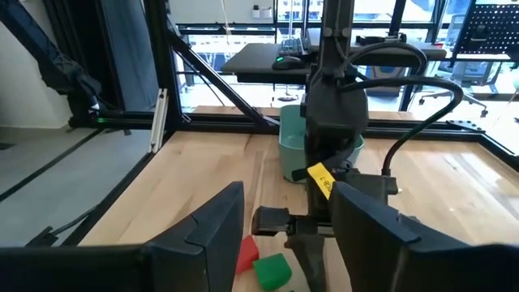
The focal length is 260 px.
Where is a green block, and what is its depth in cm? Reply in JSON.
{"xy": [272, 270], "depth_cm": 30.0}
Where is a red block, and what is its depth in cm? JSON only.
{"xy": [249, 252], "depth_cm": 32.0}
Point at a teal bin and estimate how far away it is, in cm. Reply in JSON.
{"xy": [293, 122], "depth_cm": 59.1}
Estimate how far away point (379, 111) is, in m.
0.76
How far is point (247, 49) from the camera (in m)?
1.32
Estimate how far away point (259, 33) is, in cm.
301.2
